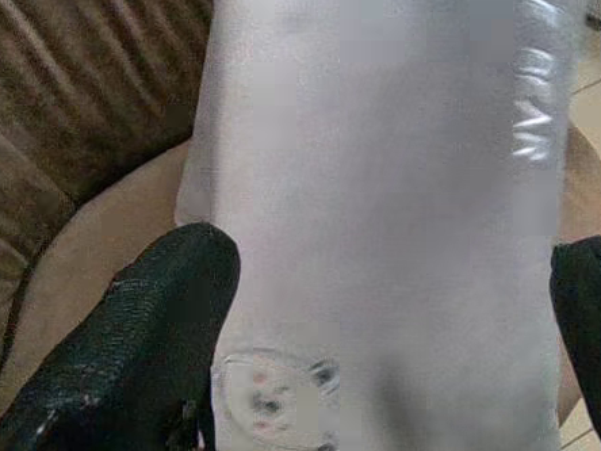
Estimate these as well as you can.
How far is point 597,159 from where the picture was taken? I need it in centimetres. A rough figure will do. The camera is 57 cm from point 597,159.
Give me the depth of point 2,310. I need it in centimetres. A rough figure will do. I'd say 56 cm.
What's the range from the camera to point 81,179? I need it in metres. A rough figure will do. 0.65 m or so.
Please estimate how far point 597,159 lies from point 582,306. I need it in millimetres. They're about 566 mm apart.
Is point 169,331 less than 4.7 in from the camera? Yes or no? yes
